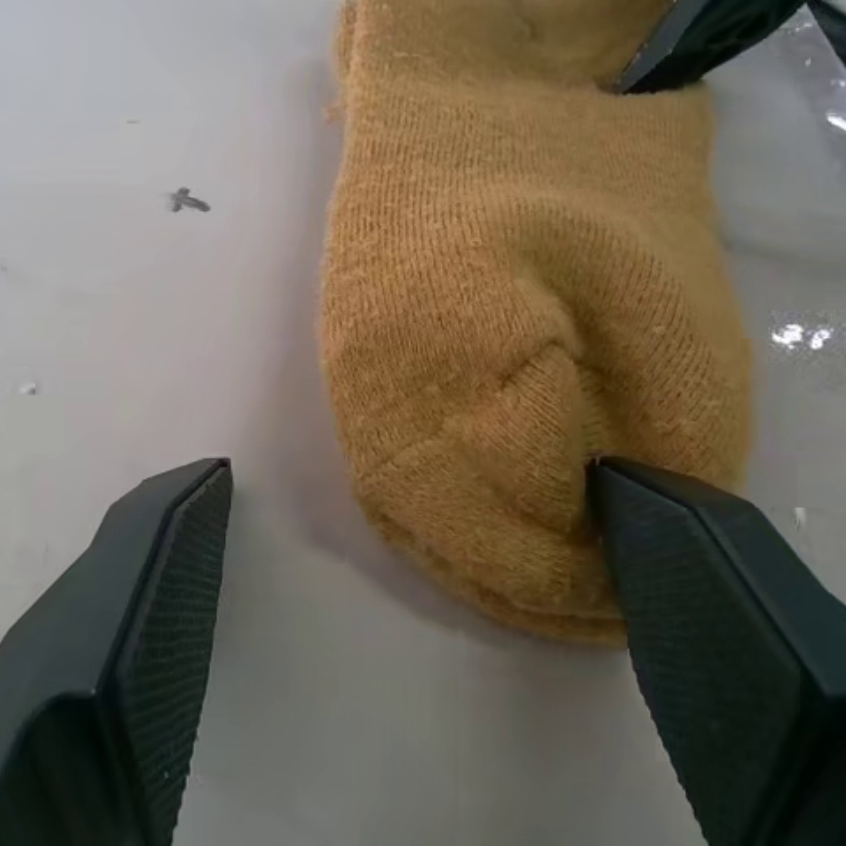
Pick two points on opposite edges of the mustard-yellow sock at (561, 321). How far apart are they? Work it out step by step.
True span ≈ 6.8 cm
Opposite edges: (321, 321), (739, 321)
Span in pixels = 739 - 321 = 418 px
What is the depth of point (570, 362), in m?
0.101
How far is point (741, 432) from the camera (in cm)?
10.1
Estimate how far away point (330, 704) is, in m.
0.088
